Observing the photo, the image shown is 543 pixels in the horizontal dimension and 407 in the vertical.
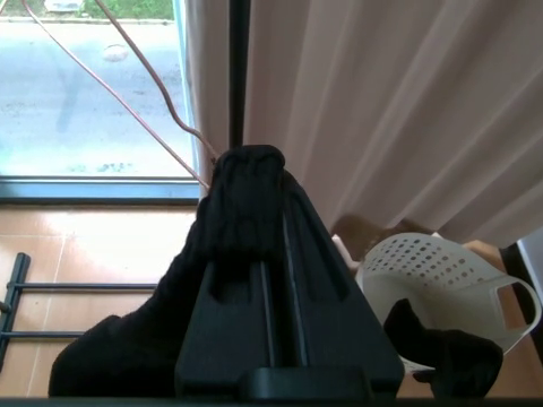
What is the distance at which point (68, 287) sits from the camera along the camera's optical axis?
3.771 ft

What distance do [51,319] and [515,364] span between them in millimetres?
1484

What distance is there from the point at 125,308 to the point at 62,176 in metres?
0.583

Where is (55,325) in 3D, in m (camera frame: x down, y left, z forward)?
(0.389, 0.686, 1.097)

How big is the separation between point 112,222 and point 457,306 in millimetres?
1167

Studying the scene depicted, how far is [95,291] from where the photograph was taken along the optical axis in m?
1.159

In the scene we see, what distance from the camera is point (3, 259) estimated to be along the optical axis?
3.848 ft

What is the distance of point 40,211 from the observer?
1.264 m

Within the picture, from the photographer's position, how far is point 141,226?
126.6 centimetres

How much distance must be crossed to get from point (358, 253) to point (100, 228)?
90.1 cm

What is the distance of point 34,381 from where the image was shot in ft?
3.334

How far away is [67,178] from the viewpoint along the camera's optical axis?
133.4 centimetres

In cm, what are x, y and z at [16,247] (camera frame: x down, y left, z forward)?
(15.3, 89.5, 119.5)

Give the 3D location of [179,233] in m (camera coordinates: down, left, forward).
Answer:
(0.107, 0.331, 1.284)

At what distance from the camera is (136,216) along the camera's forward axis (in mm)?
1286

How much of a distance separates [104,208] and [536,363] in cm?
152.8

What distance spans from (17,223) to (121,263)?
429 millimetres

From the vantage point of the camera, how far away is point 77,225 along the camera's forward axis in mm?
1246
